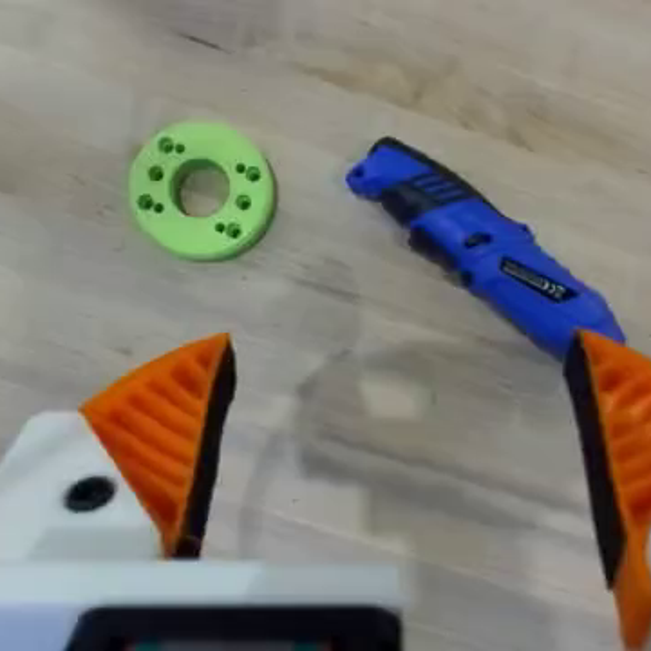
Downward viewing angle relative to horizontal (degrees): 87
